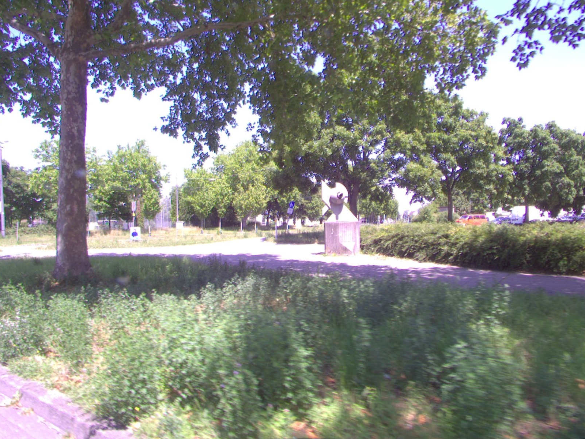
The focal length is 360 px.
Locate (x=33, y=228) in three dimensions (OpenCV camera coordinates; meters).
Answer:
(-37.69, 1.35, 53.59)

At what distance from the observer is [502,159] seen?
30959 millimetres

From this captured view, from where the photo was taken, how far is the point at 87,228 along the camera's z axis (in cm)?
864

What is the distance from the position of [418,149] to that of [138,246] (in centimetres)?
1912

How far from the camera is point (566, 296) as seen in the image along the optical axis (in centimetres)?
582

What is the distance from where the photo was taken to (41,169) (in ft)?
188

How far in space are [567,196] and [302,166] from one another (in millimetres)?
21827

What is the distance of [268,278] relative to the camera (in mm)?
7749

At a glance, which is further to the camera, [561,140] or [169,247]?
[561,140]

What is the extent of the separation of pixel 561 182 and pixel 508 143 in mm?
5208

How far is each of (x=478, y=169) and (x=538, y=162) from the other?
1345cm

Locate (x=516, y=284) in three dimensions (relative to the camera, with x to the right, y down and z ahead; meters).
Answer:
(5.13, 1.42, 8.05)

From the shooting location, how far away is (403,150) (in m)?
21.1

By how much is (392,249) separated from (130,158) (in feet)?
162

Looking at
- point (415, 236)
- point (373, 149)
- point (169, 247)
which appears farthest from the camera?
point (169, 247)

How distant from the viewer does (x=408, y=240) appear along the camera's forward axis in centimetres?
1356

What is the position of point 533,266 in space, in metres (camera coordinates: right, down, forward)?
(6.62, 1.24, 9.61)

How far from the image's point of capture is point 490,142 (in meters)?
25.7

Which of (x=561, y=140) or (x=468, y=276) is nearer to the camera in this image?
(x=468, y=276)

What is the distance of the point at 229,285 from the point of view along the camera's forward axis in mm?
6584

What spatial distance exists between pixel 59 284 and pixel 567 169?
35.7 meters

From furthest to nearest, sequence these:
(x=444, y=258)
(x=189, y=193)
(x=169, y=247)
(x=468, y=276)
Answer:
(x=189, y=193), (x=169, y=247), (x=444, y=258), (x=468, y=276)
